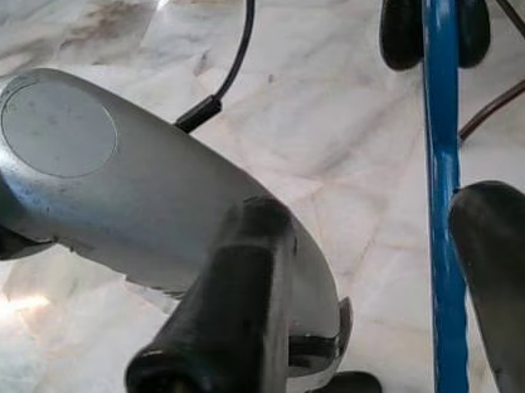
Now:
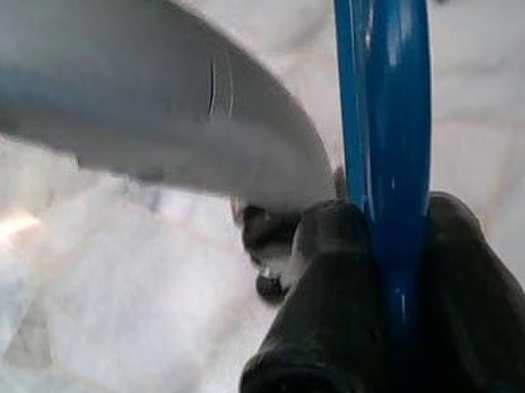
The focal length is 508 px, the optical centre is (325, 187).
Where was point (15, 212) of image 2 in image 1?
[38, 297]
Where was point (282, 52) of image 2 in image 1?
[307, 178]
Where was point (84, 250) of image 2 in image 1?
[96, 342]
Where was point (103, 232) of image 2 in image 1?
[117, 327]
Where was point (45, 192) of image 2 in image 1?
[71, 281]
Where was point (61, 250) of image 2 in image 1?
[73, 339]
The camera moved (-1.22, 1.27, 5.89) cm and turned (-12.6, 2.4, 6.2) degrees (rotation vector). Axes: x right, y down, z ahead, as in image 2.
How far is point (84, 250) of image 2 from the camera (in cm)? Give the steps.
In image 1: (96, 342)
Lens distortion: small
With the camera's turn undone = (96, 342) rotated by (12.6, -2.4, -6.2) degrees = (93, 252)
Disparity in x = 93 - 84 = 9 px, too small to triangulate
Depth ~ 90.5 cm
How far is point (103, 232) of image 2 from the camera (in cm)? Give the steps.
In image 1: (117, 327)
Lens distortion: small
With the camera's turn undone = (117, 327) rotated by (12.6, -2.4, -6.2) degrees = (111, 235)
Disparity in x = 111 - 103 = 8 px, too small to triangulate
Depth ~ 91.1 cm
